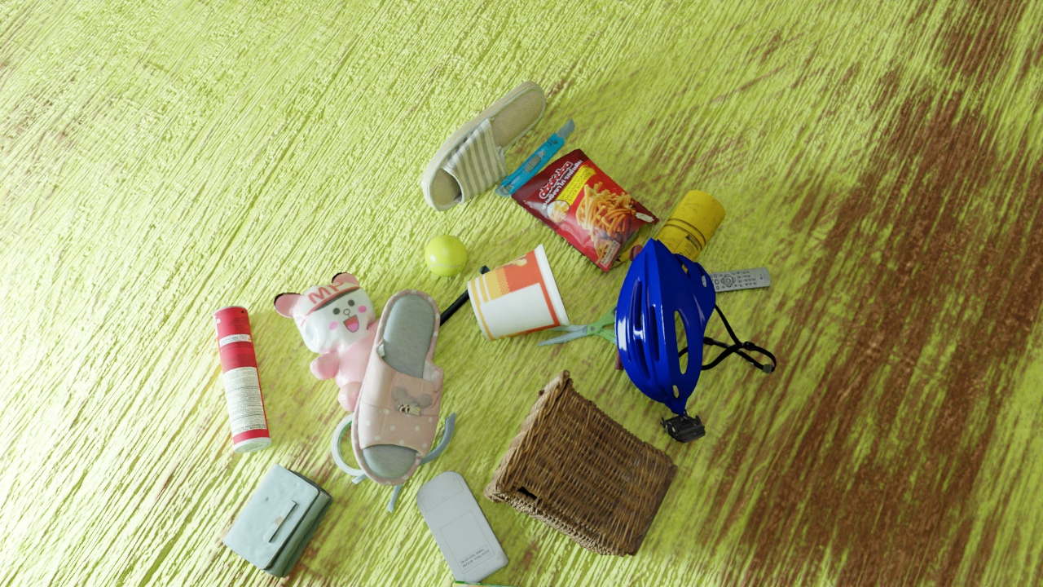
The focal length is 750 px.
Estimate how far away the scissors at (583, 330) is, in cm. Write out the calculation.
Edge pixels: (538, 343), (615, 341)
True size across the line of sight ~ 11.6 cm
Apparent size = sqrt((615 - 538)**2 + (343 - 341)**2) = 77 px
Distance = focal length * true size / apparent size = 750 * 11.6 / 77 = 113.0 cm
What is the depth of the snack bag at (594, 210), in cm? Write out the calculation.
Edge pixels: (540, 172), (626, 249)
True size across the line of sight ~ 18.2 cm
Apparent size = sqrt((626 - 540)**2 + (249 - 172)**2) = 115 px
Distance = focal length * true size / apparent size = 750 * 18.2 / 115 = 118.7 cm
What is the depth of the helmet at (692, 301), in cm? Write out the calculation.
Edge pixels: (655, 239), (758, 369)
True size across the line of sight ~ 23.1 cm
Apparent size = sqrt((758 - 655)**2 + (369 - 239)**2) = 166 px
Distance = focal length * true size / apparent size = 750 * 23.1 / 166 = 104.4 cm
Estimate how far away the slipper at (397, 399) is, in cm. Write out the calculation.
Edge pixels: (428, 294), (378, 483)
True size across the line of sight ~ 26.8 cm
Apparent size = sqrt((428 - 378)**2 + (483 - 294)**2) = 196 px
Distance = focal length * true size / apparent size = 750 * 26.8 / 196 = 102.6 cm
